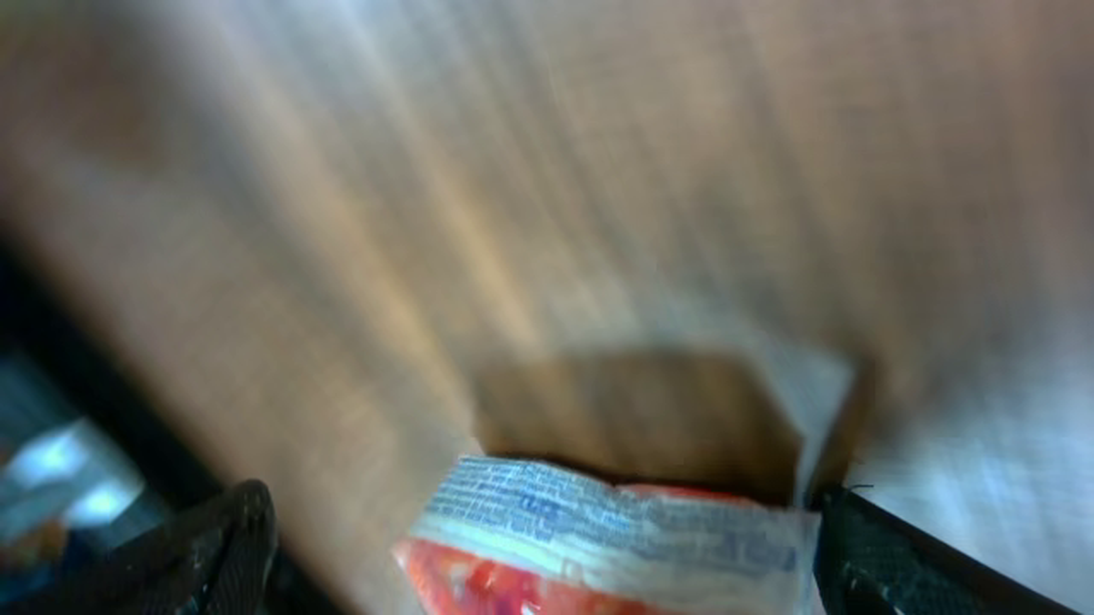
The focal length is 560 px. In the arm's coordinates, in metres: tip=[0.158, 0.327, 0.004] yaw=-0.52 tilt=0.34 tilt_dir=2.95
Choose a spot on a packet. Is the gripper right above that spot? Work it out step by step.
Packet: pixel (537, 540)
Spot straight below the gripper: (562, 456)
Offset right in the picture ≈ -0.001 m
Offset up in the picture ≈ -0.009 m
Picture right, in the arm's axes = (cos(yaw), sin(yaw)) = (cos(-0.52), sin(-0.52)) = (0.868, -0.497)
Picture up, in the arm's axes = (-sin(yaw), cos(yaw)) = (0.497, 0.868)
Move = offset right * picture right + offset up * picture up = -0.001 * (0.868, -0.497) + (-0.009) * (0.497, 0.868) = (-0.005, -0.007) m
Target = tip + move = (0.158, 0.327) + (-0.005, -0.007) = (0.153, 0.320) m
Length of the move = sqrt((-0.005)^2 + (-0.007)^2) = 0.009 m
Lined up (within 0.02 m)? 0.009 < 0.02, so yes
